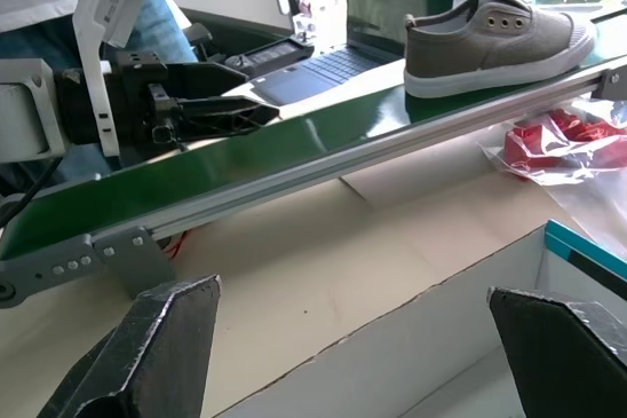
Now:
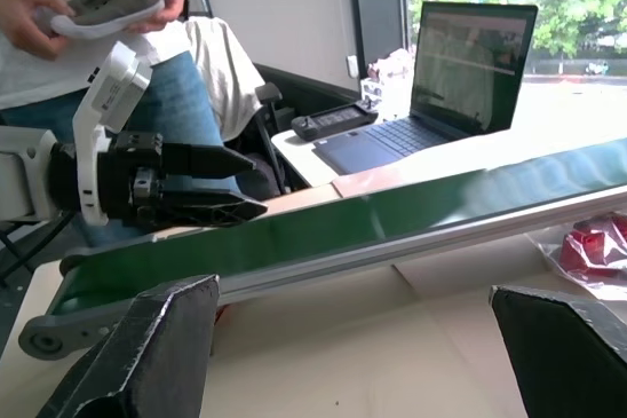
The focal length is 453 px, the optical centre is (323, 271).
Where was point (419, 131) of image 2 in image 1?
[357, 60]
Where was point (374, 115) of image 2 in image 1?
[310, 48]
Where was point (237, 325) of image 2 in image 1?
[198, 256]
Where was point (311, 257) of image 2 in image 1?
[265, 173]
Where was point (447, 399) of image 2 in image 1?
[411, 292]
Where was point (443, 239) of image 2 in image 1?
[392, 145]
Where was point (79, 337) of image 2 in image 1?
[33, 280]
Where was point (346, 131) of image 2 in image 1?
[283, 67]
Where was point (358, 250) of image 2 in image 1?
[311, 162]
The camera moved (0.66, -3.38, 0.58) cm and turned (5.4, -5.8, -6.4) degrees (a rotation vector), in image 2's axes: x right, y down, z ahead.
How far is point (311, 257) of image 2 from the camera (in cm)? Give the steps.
In image 1: (265, 173)
Lens distortion: small
With the camera's turn undone = (265, 173) rotated by (-5.4, 5.8, 6.4) degrees = (320, 214)
Parallax in y = 214 - 257 = -43 px
Pixels from centre = 214 - 271 = -57 px
Depth = (focal length × move down - pixels from centre × move ahead) / parallax = (453 × (-3.38) - (-57) × 0.58) / (-43) = (-1531.14 - (-33.06)) / (-43) = -1498.08 / (-43) = 34.8 cm
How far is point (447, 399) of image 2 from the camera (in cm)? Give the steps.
In image 1: (411, 292)
Lens distortion: small
With the camera's turn undone = (411, 292) rotated by (-5.4, 5.8, 6.4) degrees = (455, 349)
Parallax in y = 349 - 399 = -50 px
Pixels from centre = 349 - 271 = 78 px
Depth = (focal length × move down - pixels from centre × move ahead) / parallax = (453 × (-3.38) - 78 × 0.58) / (-50) = (-1531.14 - 45.24) / (-50) = -1576.38 / (-50) = 31.5 cm
